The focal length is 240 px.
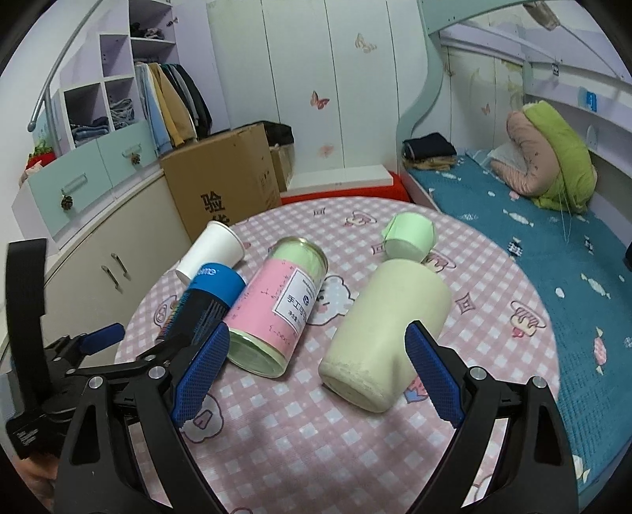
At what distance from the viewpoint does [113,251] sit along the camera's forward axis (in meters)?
0.651

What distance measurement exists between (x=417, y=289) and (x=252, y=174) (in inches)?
36.22

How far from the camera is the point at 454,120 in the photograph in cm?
129.0

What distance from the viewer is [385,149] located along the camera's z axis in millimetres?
1494

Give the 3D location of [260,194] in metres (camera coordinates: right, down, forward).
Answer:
(-0.235, -0.267, 1.001)

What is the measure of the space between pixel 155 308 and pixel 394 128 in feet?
5.348

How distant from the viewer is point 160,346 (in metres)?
0.126

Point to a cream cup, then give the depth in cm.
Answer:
[385,334], 14.5 cm

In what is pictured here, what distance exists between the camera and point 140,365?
0.097 meters

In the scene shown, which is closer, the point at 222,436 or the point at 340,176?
the point at 222,436

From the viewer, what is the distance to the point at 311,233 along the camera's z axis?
387 mm

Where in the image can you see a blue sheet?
(533, 237)

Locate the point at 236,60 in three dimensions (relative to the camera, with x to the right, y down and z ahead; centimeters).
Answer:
(-50.6, -125.9, 112.3)

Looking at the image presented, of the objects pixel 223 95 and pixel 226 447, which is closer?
pixel 226 447

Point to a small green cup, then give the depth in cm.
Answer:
(409, 235), 25.8 cm

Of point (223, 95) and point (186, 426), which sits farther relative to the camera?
point (223, 95)

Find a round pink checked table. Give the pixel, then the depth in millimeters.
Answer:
(316, 435), 153 millimeters

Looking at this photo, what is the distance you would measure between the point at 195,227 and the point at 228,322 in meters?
1.073

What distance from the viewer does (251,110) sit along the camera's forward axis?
4.428 feet

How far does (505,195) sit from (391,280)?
126.4 centimetres

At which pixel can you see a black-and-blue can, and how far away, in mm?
(205, 303), 210 mm

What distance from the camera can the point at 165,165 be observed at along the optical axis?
88.4 cm

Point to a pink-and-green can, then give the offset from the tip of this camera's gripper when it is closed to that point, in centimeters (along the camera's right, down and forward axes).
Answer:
[277, 310], offset (-3.1, 0.6, 5.9)
